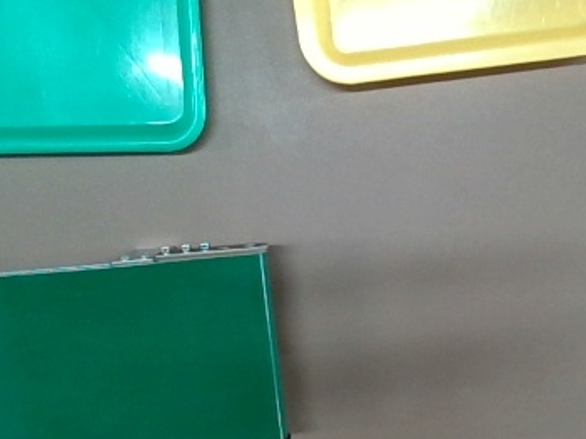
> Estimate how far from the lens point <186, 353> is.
0.487m.
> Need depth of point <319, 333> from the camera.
0.545m.
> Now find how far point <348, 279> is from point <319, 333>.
0.052m.
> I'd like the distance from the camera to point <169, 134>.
0.523m.
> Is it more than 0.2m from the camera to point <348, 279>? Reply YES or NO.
YES.
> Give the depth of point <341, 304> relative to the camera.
0.541m.
